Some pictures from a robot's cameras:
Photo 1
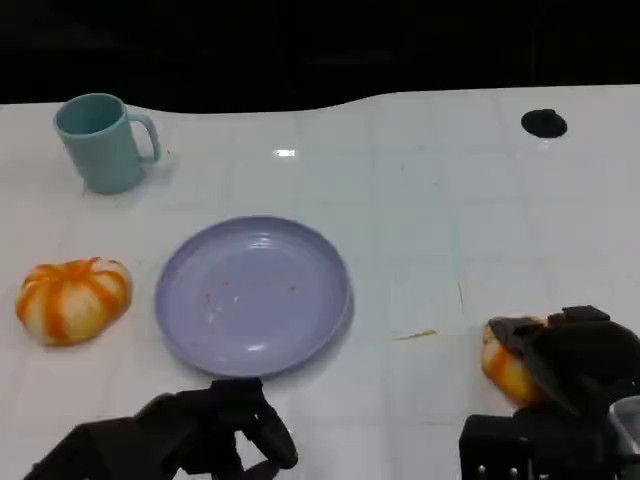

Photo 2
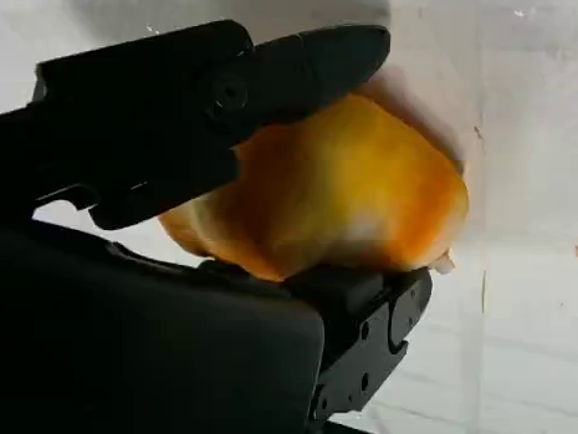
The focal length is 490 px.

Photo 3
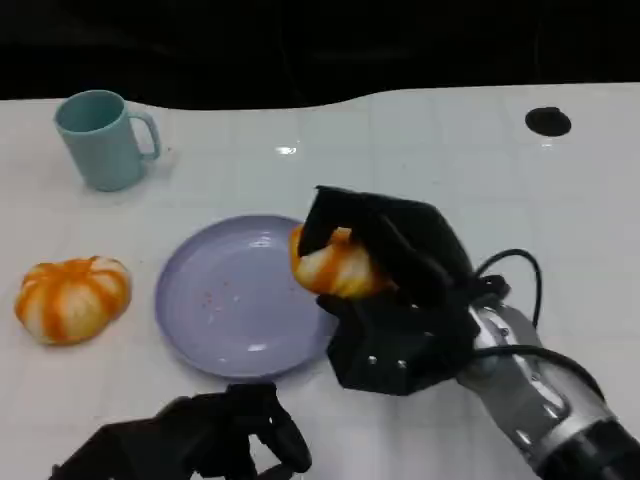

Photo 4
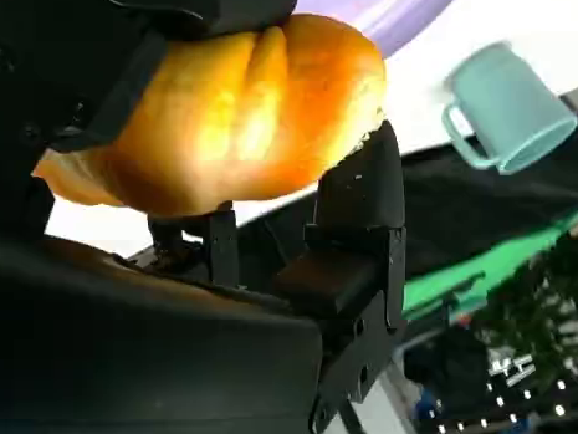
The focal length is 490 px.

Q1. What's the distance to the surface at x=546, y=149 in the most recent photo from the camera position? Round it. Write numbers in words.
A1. Forty-three centimetres.

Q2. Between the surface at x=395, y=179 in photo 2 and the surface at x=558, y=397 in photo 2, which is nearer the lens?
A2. The surface at x=395, y=179 in photo 2.

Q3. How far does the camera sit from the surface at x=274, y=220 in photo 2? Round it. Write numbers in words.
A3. Eleven centimetres.

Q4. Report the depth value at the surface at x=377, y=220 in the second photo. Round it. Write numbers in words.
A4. Twelve centimetres.

